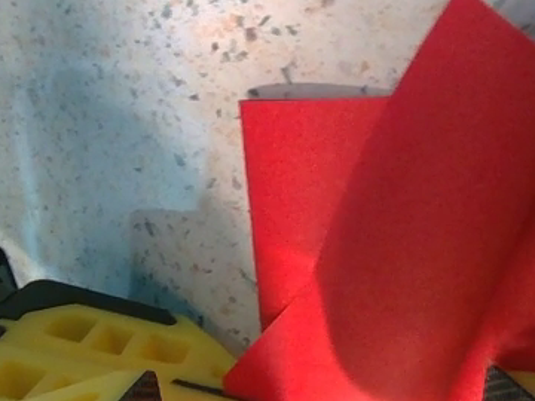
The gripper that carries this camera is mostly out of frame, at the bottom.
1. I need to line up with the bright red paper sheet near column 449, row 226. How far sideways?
Something like 0.7 inches to the right.
